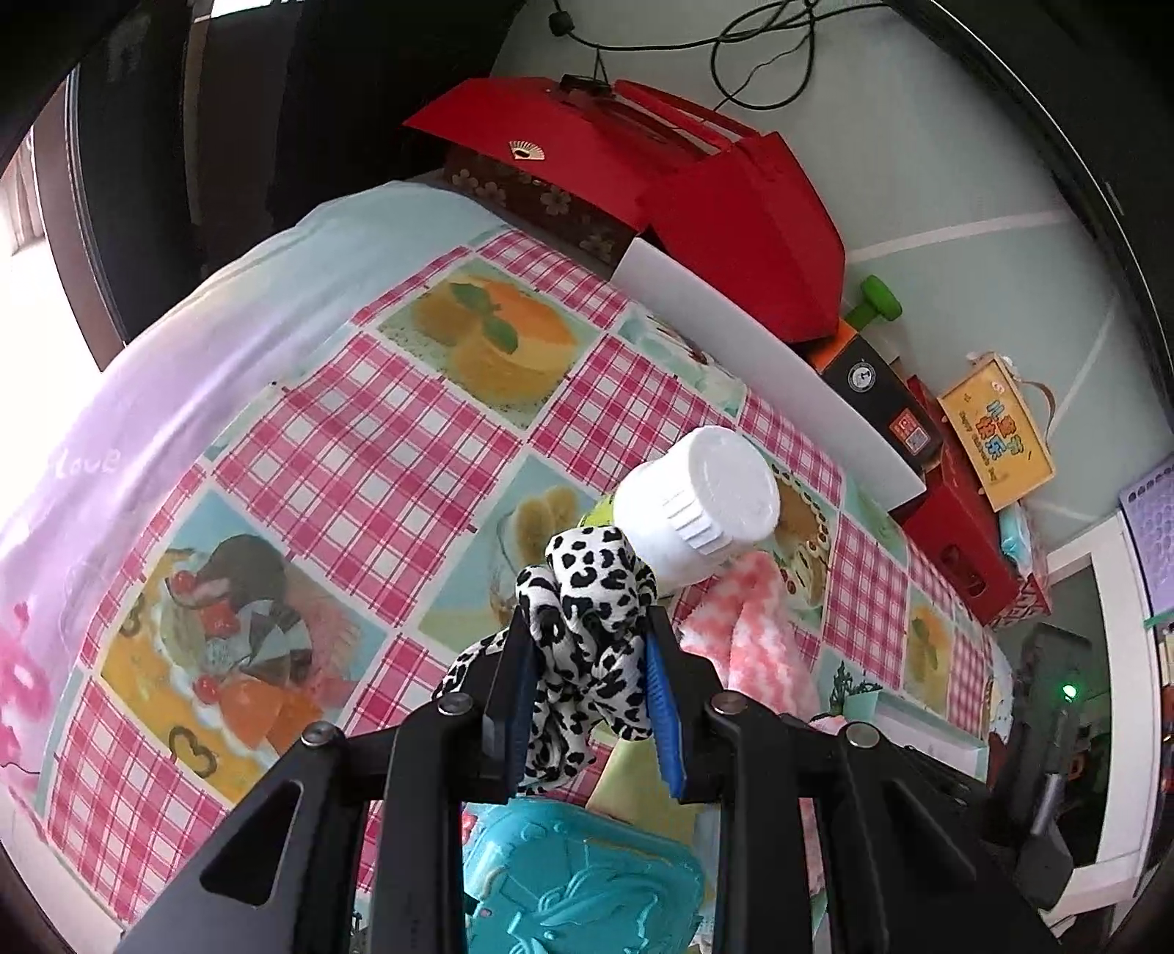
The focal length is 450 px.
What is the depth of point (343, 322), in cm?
23.1
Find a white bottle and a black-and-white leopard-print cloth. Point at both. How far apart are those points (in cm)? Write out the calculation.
White bottle: pixel (698, 505), depth ≈ 15.3 cm
Black-and-white leopard-print cloth: pixel (585, 601), depth ≈ 10.4 cm
Offset across the image ≈ 4.5 cm
Depth offset = 15.3 − 10.4 = 4.9 cm
Distance = √(offset across the image² + depth offset²) = √(4.5² + 4.9²) = 6.7 cm
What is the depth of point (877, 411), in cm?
37.7
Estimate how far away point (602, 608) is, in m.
0.104
